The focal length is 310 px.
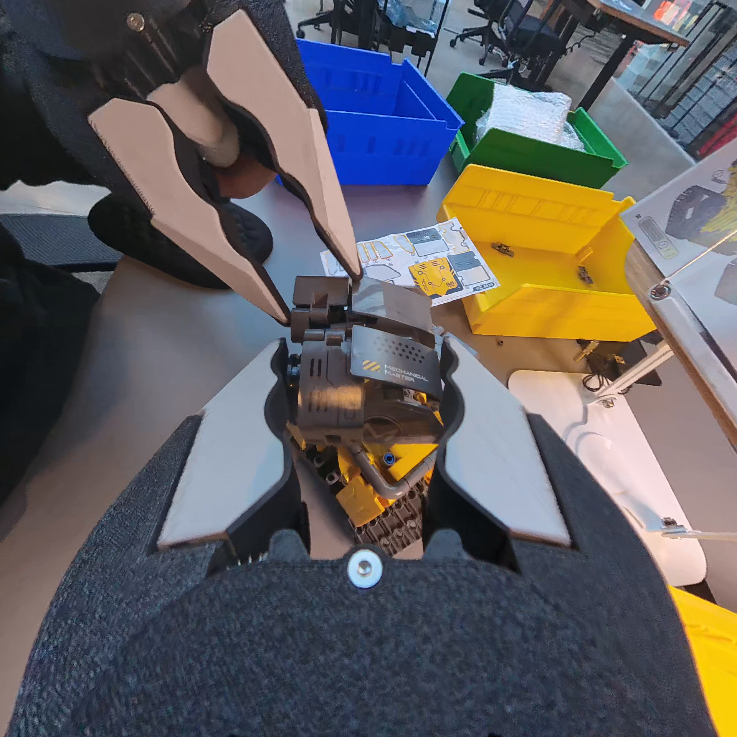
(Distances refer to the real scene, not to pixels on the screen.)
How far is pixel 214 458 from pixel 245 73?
0.139 meters

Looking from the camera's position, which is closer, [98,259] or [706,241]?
[706,241]

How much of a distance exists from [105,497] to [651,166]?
4.563m

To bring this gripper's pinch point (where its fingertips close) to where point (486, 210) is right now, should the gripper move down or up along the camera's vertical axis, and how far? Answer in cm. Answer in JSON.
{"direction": "up", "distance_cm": 21.7}

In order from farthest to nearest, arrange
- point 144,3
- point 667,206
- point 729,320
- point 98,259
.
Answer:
point 98,259 > point 667,206 > point 729,320 > point 144,3

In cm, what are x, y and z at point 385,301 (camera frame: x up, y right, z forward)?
(3.0, 0.8, 13.8)

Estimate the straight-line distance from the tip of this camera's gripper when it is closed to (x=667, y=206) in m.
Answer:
0.294

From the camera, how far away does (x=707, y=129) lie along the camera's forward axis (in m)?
3.459

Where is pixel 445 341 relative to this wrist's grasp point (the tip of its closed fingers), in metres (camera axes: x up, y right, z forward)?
(-0.003, 0.033, -0.021)

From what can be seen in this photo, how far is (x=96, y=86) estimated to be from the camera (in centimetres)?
11.4

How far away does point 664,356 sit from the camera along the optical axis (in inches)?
11.05

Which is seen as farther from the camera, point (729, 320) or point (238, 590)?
point (729, 320)

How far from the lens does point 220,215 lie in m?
0.123

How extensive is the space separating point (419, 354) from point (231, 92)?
0.123 meters

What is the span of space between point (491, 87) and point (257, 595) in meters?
0.834

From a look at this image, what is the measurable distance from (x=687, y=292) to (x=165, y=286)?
18.02 inches

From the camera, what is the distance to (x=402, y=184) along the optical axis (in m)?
0.530

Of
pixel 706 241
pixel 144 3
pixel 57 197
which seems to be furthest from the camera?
pixel 57 197

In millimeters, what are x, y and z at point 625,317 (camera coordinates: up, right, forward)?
(63, 319, 384)

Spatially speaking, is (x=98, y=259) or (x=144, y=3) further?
(x=98, y=259)

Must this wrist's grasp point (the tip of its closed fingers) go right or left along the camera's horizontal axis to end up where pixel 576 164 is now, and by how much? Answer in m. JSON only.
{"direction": "right", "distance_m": 0.368}

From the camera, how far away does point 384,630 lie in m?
0.045

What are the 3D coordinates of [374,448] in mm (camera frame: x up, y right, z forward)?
(-43, 3, 168)

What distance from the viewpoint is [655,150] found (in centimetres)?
330.1

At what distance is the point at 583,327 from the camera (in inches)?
15.70

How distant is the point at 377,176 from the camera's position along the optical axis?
0.496 metres

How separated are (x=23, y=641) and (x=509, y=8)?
4202 mm
